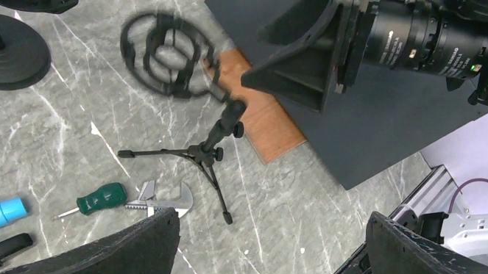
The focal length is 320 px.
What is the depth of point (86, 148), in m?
0.46
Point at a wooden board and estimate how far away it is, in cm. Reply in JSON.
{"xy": [274, 135], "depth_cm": 59.4}
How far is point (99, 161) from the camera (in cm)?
45.9
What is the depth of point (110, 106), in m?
0.49
